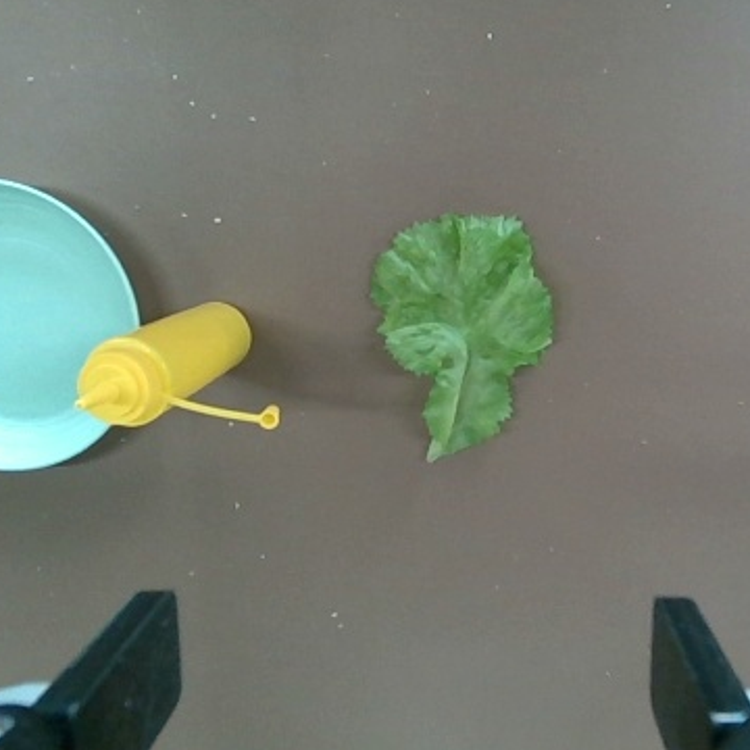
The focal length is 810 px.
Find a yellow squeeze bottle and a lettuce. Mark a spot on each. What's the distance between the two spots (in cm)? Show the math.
Yellow squeeze bottle: pixel (144, 371), depth ~ 40.6 cm
Lettuce: pixel (459, 292), depth ~ 53.5 cm
Difference across the image ~ 16.2 cm
Depth difference = 53.5 - 40.6 = 12.9 cm
Total distance = sqrt(difference across the image**2 + depth difference**2) = sqrt(16.2**2 + 12.9**2) = 20.7 cm
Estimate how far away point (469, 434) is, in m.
0.56
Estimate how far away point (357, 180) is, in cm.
53.4
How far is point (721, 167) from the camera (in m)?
0.53
